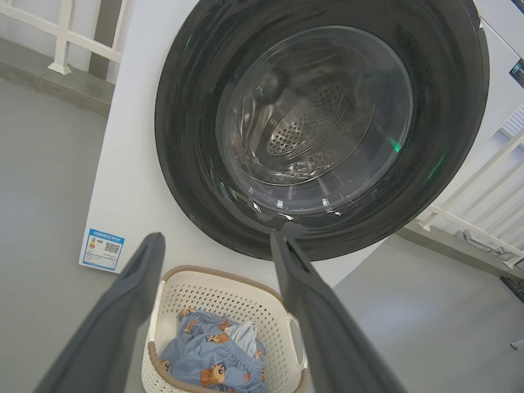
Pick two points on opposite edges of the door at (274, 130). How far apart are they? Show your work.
Actual size ≈ 44.4 cm
Opposite edges: (155, 130), (477, 130)
Size in the image = 477 - 155 = 322 px
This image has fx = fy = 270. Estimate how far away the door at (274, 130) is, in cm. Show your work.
Distance = focal length · actual size / size in the image = 270 · 44.4 / 322 = 37.2 cm
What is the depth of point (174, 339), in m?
0.487
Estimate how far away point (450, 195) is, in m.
1.466
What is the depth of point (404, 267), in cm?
124.3
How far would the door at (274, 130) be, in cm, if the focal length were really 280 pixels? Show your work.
Distance = focal length · actual size / size in the image = 280 · 44.4 / 322 = 38.6 cm
